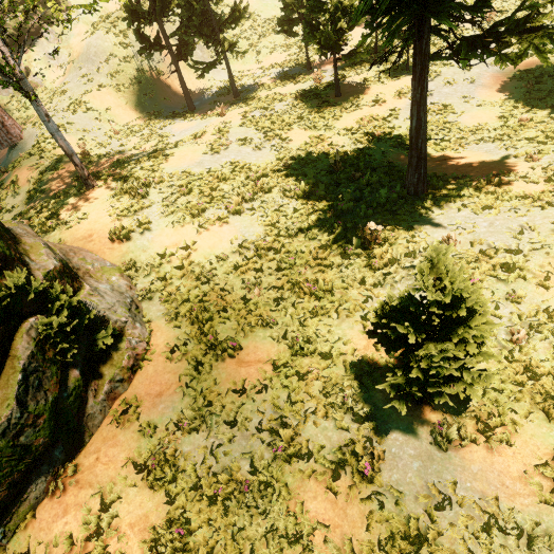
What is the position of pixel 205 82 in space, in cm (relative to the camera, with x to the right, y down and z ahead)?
(-589, -1555, 2789)

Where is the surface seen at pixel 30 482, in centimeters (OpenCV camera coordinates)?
(-502, 418, 629)

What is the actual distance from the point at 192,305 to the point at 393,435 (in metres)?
6.23

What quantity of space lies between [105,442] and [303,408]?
466 cm

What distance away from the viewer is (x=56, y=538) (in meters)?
5.95

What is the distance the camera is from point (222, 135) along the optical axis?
16.1 m

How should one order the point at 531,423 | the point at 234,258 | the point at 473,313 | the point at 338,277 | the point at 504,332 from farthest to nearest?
the point at 234,258
the point at 338,277
the point at 504,332
the point at 531,423
the point at 473,313

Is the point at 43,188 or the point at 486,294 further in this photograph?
the point at 43,188

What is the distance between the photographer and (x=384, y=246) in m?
9.98

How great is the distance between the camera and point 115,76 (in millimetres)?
24258

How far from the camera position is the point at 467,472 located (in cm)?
573

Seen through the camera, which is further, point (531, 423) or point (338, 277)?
point (338, 277)

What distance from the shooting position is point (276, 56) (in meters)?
28.5

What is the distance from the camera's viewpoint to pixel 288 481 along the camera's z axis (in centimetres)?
619

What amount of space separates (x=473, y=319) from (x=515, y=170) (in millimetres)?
9407

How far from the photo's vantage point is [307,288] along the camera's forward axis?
378 inches

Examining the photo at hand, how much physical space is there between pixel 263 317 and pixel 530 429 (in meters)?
5.81

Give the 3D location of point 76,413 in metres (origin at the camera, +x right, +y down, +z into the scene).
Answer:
(-4.51, 3.08, 7.12)

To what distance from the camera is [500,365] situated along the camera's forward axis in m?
6.92

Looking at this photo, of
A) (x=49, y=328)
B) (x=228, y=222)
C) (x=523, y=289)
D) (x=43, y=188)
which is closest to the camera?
(x=49, y=328)

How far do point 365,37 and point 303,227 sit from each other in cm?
506

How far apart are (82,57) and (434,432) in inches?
1238

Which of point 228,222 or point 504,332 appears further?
point 228,222
